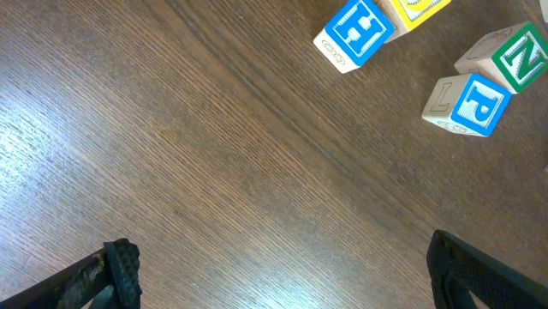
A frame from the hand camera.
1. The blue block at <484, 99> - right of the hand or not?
yep
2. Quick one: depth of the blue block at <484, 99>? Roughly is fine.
approx. 17 cm
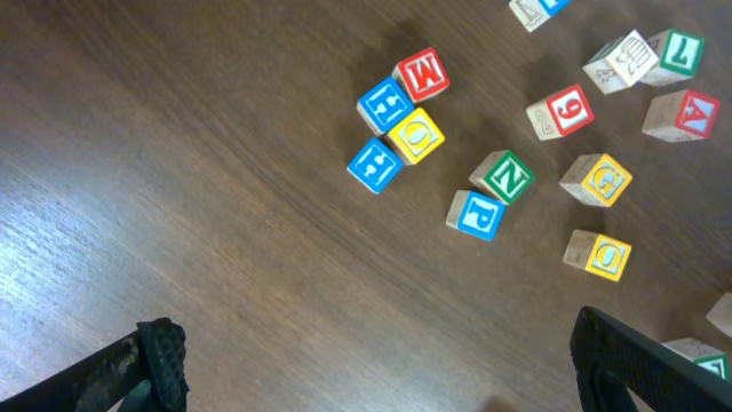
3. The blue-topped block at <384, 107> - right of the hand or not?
yep
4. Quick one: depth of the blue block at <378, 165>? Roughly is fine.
approx. 27 cm
